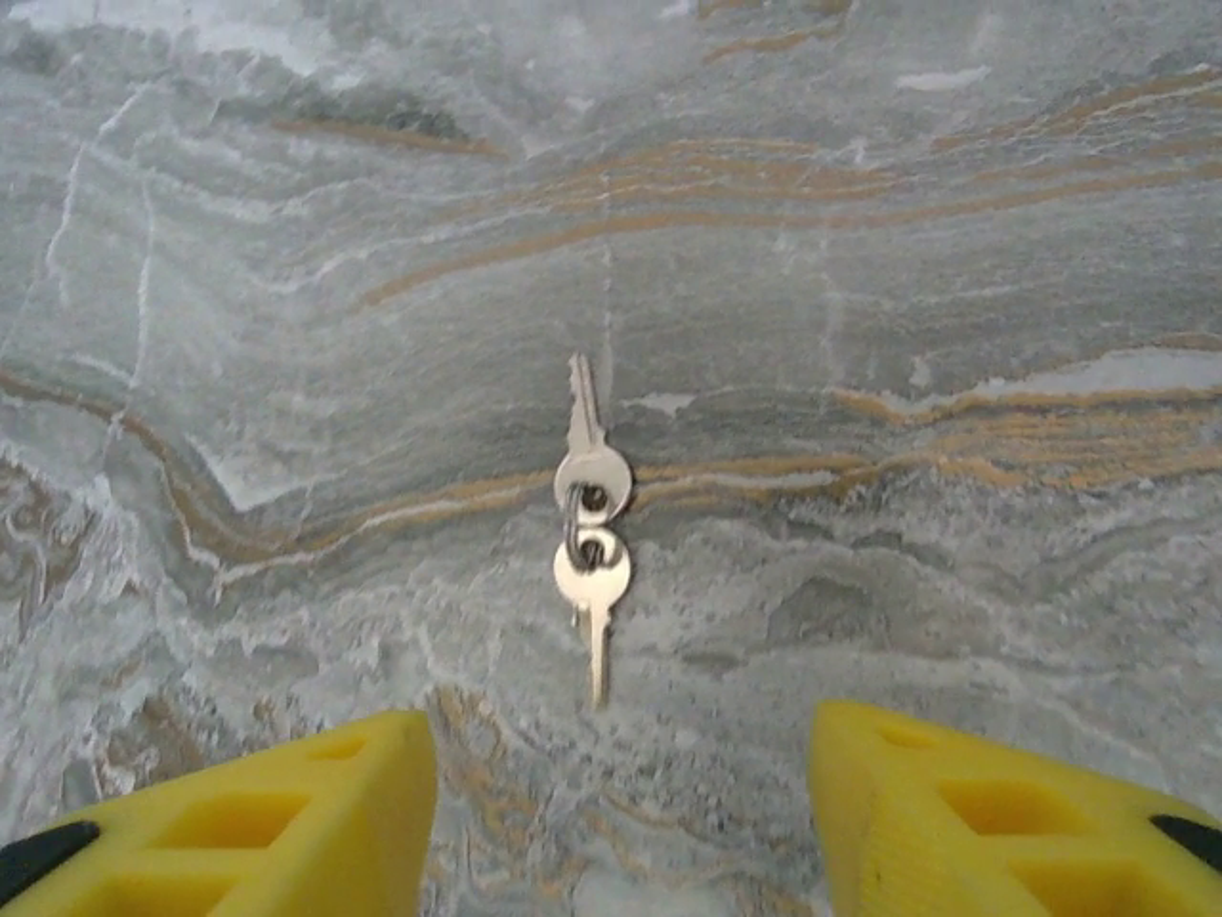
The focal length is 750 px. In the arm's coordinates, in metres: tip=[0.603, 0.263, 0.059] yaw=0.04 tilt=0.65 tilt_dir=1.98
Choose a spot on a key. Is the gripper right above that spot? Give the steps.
Key: at (592, 463)
Where the gripper would land: (675, 698)
Offset right in the picture ~ -0.012 m
Offset up in the picture ~ 0.041 m
Picture right, in the arm's axes = (cos(yaw), sin(yaw)) = (cos(0.04), sin(0.04)) = (0.999, 0.040)
Picture up, in the arm's axes = (-sin(yaw), cos(yaw)) = (-0.040, 0.999)
Move = offset right * picture right + offset up * picture up = -0.012 * (0.999, 0.040) + 0.041 * (-0.040, 0.999) = (-0.014, 0.040) m
New position = tip + move = (0.603, 0.263) + (-0.014, 0.040) = (0.589, 0.303) m
Distance to move = sqrt((-0.014)**2 + 0.040**2) = 0.042 m
Lined up (within 0.02 m)? 0.042 >= 0.02, so no
